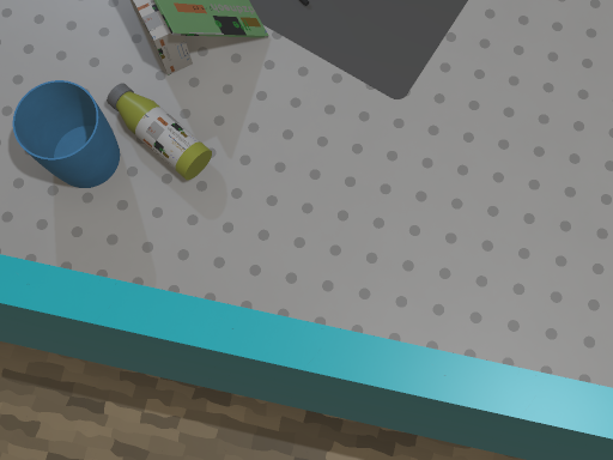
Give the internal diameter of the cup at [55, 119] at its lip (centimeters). Around 8.3 cm.
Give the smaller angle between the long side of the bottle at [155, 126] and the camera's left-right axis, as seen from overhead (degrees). Around 42 deg.
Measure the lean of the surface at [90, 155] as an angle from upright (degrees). Around 1 deg.
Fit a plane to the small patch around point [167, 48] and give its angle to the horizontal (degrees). Around 90 deg.
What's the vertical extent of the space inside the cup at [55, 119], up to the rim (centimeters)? Around 10.4 cm.
